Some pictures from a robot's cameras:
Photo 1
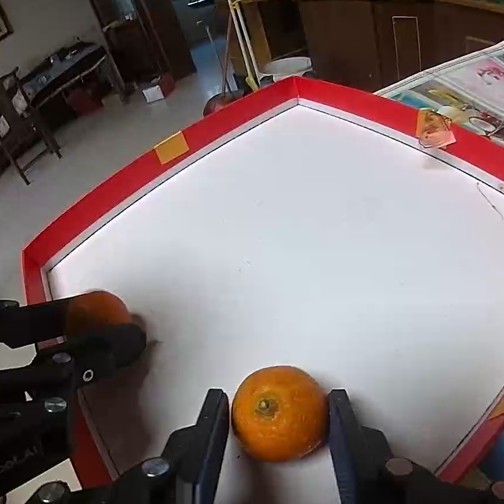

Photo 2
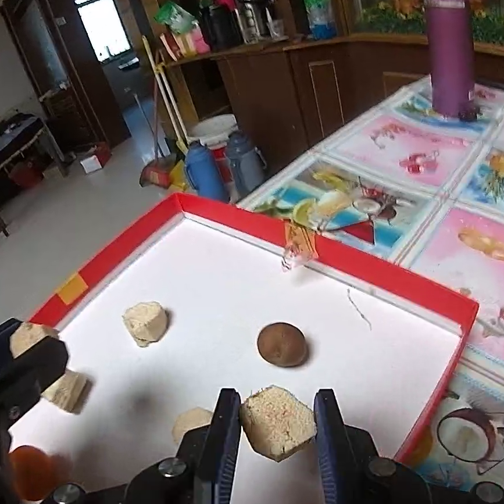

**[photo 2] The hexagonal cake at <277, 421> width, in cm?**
2.2 centimeters

